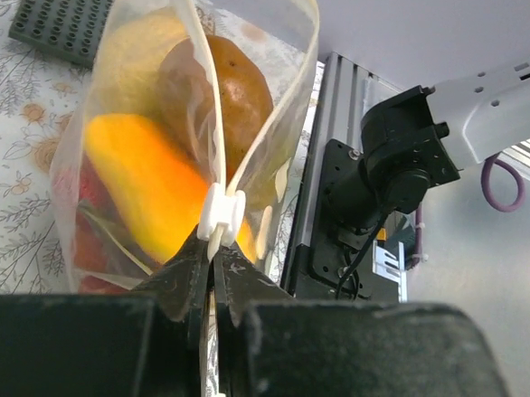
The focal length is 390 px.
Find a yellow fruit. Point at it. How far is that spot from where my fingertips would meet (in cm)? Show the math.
Where the fingertips would meet: pixel (211, 233), depth ≈ 14.9 cm
Yellow fruit: pixel (155, 184), depth ≈ 18.8 cm
Ahead = object depth − fingertip depth = 18.8 − 14.9 = 3.9 cm
Right of the fingertips ≈ -2.8 cm
Down from the fingertips ≈ -1.9 cm
Straight-line distance = √(ahead² + right² + down²) = √(3.9² + (-2.8)² + (-1.9)²) = 5.2 cm
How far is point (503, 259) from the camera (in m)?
0.51
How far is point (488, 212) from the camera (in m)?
0.55
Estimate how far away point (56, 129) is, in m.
0.37
